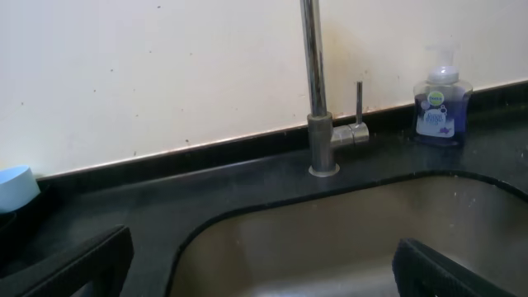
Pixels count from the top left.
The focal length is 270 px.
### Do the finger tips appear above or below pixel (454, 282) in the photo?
Above.

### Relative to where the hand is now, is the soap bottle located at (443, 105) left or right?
Right.

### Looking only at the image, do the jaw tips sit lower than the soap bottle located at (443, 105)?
Yes.

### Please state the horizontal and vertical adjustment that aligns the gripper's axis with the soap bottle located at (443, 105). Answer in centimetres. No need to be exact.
Right 27 cm; down 6 cm.

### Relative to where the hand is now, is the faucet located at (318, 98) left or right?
Right.

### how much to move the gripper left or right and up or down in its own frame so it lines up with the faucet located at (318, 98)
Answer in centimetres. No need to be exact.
Right 7 cm; down 4 cm.

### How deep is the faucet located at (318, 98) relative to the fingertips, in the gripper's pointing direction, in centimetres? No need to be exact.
30 cm.

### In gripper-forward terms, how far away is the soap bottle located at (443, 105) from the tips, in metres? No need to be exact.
0.34 m.

